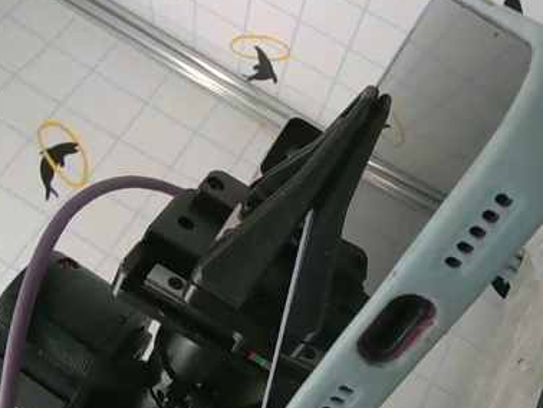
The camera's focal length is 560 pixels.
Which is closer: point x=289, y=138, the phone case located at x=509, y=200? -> the phone case located at x=509, y=200
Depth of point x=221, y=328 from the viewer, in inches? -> 7.8 in
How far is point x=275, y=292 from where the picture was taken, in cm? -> 19.2 cm
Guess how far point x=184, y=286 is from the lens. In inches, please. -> 8.0 in
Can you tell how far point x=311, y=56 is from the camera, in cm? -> 77.9 cm
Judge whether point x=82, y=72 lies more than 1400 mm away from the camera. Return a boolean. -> false
